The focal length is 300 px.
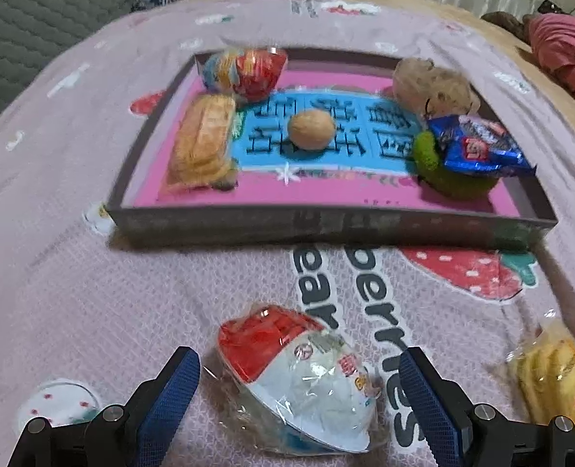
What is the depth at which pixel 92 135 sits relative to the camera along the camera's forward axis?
0.808ft

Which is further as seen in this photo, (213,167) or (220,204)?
(213,167)

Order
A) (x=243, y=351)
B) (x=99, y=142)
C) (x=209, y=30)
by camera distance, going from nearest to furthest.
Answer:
(x=243, y=351), (x=99, y=142), (x=209, y=30)

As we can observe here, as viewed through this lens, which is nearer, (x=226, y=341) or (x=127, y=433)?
(x=127, y=433)

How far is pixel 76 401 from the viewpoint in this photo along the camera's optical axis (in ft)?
0.360

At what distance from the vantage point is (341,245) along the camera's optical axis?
176 millimetres

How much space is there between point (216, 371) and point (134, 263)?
8.7cm

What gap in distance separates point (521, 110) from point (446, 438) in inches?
17.08

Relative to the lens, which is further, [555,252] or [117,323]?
[555,252]

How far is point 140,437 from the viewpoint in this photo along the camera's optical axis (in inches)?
2.34

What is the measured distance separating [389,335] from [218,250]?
10.7cm

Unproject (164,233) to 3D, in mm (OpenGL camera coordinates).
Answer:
(-74, 1, -170)

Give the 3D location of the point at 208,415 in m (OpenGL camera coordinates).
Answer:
(-0.037, -0.080, -0.114)

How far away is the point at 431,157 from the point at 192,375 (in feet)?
0.657

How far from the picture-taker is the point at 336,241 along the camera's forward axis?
0.176 metres

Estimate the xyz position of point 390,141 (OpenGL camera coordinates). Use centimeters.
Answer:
(8.3, 7.8, -23.2)

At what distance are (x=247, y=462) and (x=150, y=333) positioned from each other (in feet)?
0.264

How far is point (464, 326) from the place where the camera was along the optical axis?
0.455 feet

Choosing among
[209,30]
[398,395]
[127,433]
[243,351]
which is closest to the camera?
[127,433]

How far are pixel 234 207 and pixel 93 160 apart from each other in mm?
169

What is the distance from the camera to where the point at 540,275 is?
0.161m

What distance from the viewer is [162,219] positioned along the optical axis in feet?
0.531

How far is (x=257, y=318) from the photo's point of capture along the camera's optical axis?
0.342ft
